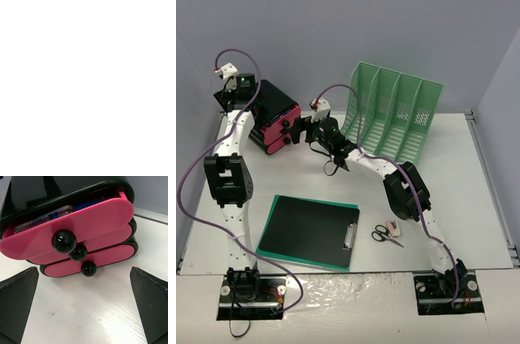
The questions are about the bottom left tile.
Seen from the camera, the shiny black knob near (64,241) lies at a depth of 18.2 cm.
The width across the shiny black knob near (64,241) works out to 2.9 cm.
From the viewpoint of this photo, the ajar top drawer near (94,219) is 18.5 cm away.
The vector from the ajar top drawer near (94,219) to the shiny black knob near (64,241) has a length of 4.4 cm.
